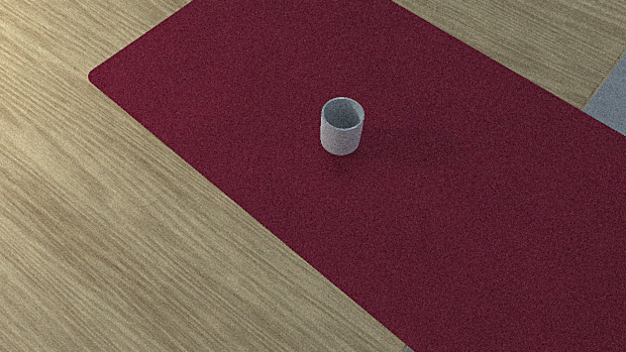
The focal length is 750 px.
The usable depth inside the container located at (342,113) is 4.2 cm.
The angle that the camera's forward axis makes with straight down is 34°.
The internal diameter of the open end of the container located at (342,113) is 3.9 cm.
